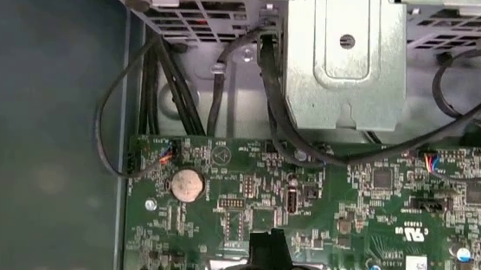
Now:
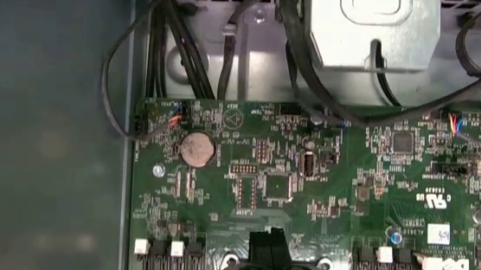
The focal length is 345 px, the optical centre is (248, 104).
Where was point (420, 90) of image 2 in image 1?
[401, 126]
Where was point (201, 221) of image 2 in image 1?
[191, 253]
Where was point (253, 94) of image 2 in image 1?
[241, 129]
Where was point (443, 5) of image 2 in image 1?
[421, 47]
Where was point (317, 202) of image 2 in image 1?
[300, 234]
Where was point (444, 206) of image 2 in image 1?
[421, 239]
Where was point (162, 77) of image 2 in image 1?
[154, 113]
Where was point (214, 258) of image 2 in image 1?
out of view
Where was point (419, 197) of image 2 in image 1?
[397, 231]
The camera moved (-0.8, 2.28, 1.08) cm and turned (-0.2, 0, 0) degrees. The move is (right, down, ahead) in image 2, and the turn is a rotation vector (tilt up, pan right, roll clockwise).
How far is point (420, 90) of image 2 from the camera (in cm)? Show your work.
Match in image 1: (401, 126)
Lens distortion: small
Without the rotation = (401, 126) rotated by (0.2, 0, 0) degrees = (401, 125)
Shift in y = 125 - 90 = 35 px
Pixels from centre = 125 - 104 = 21 px
Depth = (focal length · move down - pixels from centre · move ahead) / shift = (345 · 2.28 - 21 · 1.08) / 35 = (786.6 - 22.68) / 35 = 763.92 / 35 = 21.8 cm
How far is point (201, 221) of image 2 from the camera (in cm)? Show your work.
Match in image 1: (191, 253)
Lens distortion: small
Without the rotation = (191, 253) rotated by (0.2, 0, 0) degrees = (191, 252)
Shift in y = 252 - 221 = 31 px
Pixels from centre = 252 - 104 = 148 px
Depth = (focal length · move down - pixels from centre · move ahead) / shift = (345 · 2.28 - 148 · 1.08) / 31 = (786.6 - 159.84) / 31 = 626.76 / 31 = 20.2 cm
